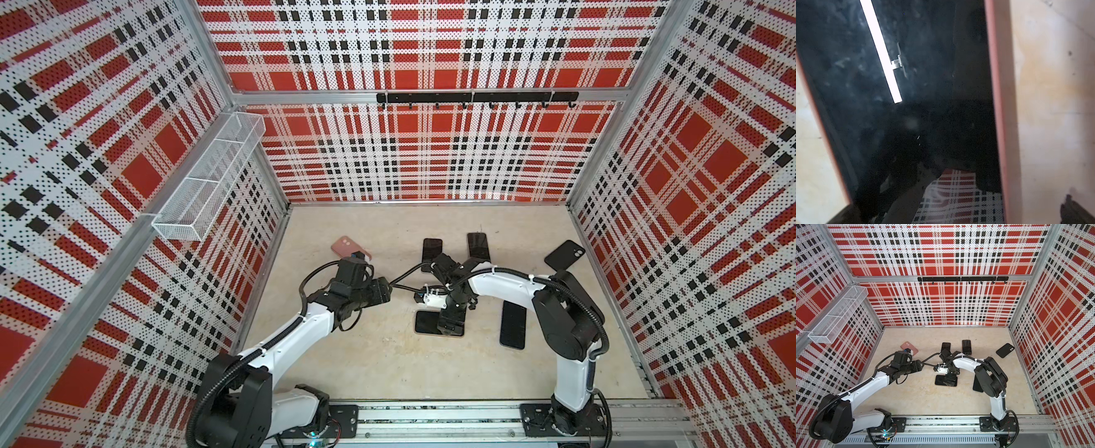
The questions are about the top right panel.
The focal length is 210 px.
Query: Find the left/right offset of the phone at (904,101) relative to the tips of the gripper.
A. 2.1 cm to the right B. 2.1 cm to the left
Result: B
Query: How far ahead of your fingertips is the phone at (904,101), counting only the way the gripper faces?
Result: 1.4 cm.
